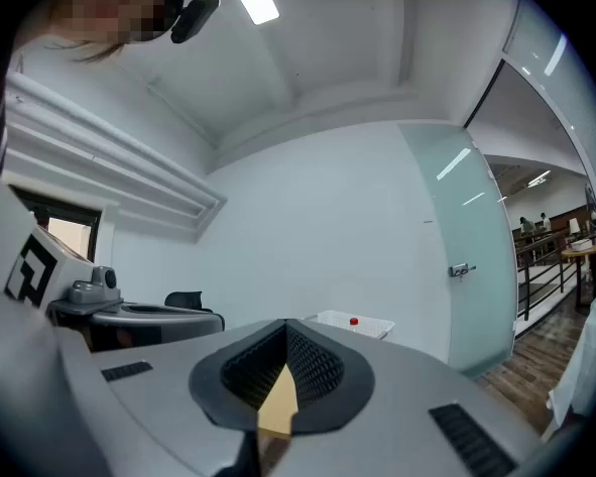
more distant of point (238, 114) / point (269, 316): Point (238, 114).
point (354, 110) or point (160, 169) farther away: Point (354, 110).
closest between point (298, 259) and point (259, 192): Point (298, 259).
dist point (160, 169) to point (238, 114): 1.45 m.
